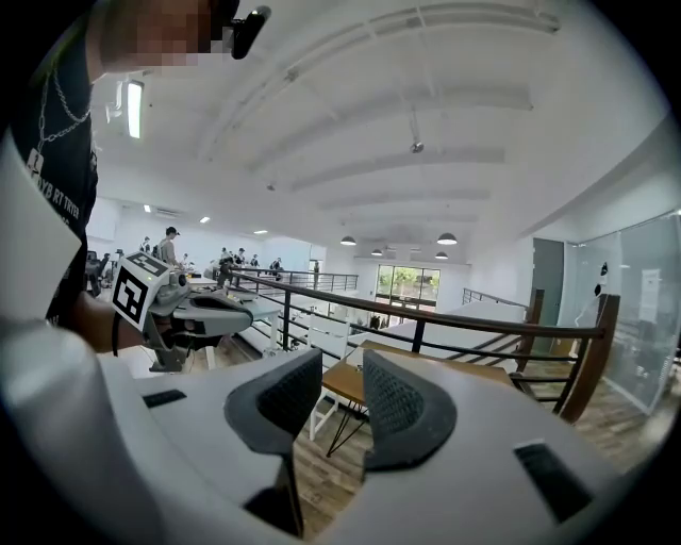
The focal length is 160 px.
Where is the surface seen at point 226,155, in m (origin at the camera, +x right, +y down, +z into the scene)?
(-2.796, -2.790, 2.872)

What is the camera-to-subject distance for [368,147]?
2.94 metres

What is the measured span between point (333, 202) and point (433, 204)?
3.64 meters

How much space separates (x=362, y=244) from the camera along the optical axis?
751.7 cm

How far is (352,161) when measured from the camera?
137.93 inches

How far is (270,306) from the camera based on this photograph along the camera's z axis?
1.84m

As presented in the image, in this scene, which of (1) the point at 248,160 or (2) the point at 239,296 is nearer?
(2) the point at 239,296

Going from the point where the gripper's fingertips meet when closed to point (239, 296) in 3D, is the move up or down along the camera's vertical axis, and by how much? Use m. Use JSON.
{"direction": "down", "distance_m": 0.257}

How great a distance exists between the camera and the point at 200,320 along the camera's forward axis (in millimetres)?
156

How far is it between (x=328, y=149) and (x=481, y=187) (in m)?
4.14

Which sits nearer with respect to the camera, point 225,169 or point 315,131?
point 315,131

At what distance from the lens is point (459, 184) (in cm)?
345.3

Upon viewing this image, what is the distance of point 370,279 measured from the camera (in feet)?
24.57

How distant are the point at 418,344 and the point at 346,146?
3830 millimetres

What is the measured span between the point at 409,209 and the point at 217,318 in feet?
20.88

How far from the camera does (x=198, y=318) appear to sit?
15.4 cm

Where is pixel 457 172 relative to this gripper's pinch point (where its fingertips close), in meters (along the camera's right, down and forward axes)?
(2.813, -2.440, 2.924)

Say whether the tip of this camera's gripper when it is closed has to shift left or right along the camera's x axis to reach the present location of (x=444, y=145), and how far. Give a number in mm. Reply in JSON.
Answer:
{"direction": "right", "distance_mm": 2069}

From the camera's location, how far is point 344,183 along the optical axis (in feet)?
14.99

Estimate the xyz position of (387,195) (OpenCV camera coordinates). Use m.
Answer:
(1.541, -2.524, 4.932)

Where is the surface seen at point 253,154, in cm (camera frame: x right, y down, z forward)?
(-214.7, -284.3, 311.7)

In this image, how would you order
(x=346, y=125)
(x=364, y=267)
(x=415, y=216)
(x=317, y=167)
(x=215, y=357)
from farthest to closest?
(x=364, y=267), (x=415, y=216), (x=317, y=167), (x=346, y=125), (x=215, y=357)

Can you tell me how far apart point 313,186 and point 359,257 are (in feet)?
12.28

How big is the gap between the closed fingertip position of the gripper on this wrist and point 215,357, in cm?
261.4

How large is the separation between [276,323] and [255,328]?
32.23 inches

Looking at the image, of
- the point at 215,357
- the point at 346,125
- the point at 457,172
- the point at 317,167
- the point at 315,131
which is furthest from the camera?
the point at 317,167

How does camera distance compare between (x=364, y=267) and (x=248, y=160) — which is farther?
(x=364, y=267)
